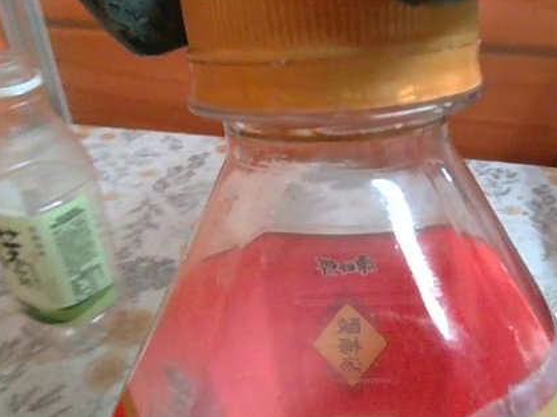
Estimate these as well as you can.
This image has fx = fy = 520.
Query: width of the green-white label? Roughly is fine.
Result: I'd put it at 6 cm.
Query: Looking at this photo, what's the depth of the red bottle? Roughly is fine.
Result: 6 cm, roughly.
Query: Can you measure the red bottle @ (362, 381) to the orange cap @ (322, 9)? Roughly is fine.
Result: I get 4 cm.
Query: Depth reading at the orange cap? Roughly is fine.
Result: Depth: 6 cm.
